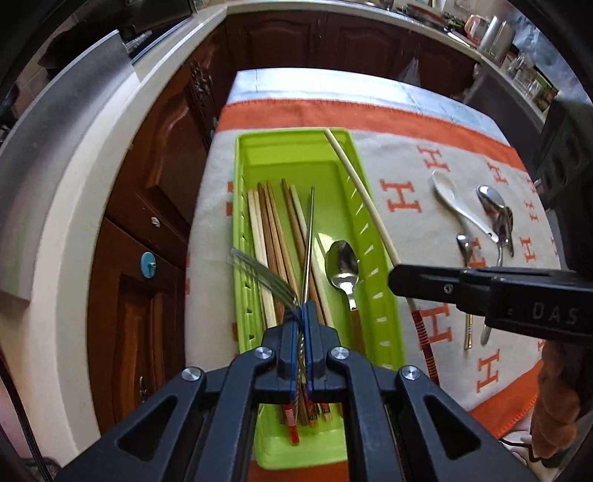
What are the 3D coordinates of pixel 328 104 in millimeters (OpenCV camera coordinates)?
(51, -226, 294)

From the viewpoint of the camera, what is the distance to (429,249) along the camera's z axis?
0.730 feet

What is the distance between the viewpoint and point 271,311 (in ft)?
0.621

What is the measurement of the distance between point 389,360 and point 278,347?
11.8cm

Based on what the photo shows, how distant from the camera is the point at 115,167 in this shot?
0.168 meters

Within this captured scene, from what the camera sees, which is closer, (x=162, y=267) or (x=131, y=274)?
(x=131, y=274)

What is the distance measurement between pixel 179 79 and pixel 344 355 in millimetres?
484

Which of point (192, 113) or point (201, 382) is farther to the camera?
point (192, 113)

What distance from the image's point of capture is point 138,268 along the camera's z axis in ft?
0.812

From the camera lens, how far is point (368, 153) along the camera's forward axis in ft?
0.862

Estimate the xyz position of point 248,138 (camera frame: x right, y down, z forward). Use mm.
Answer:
(-48, -117, 212)

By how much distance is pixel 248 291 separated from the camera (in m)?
0.178

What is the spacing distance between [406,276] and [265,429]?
167mm

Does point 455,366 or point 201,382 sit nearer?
point 201,382

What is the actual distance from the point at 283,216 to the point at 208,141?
44.9 cm

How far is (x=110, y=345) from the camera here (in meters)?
0.170

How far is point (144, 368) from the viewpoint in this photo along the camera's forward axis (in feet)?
0.747

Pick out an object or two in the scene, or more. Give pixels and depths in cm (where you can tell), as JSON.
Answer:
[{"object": "green tray", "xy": [386, 297]}, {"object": "cloth", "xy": [408, 237], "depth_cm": 22.6}, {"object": "fork", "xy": [267, 274]}]
